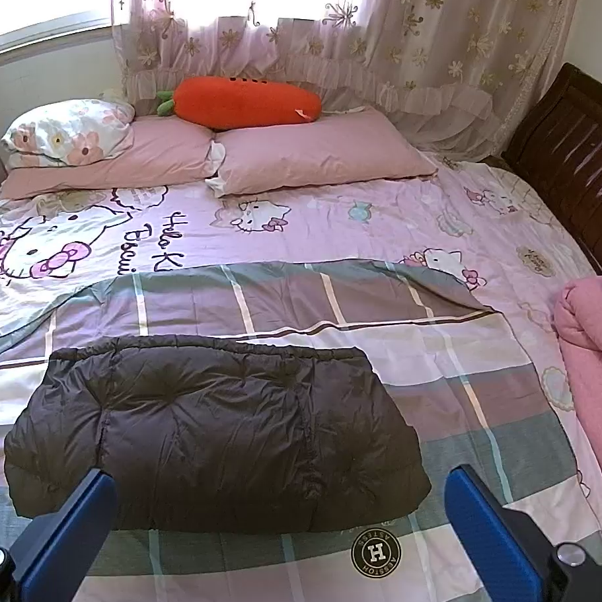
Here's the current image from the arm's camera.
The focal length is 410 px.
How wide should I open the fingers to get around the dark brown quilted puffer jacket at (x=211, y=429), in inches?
Probably around 11.4 in.

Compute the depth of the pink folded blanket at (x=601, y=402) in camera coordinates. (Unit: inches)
Somewhere near 27.3 in.

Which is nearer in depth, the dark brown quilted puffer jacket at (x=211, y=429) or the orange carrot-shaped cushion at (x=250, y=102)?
Pretty sure it's the dark brown quilted puffer jacket.

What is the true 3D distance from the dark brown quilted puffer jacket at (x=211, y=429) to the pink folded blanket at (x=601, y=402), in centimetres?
Looks like 81.8 cm.

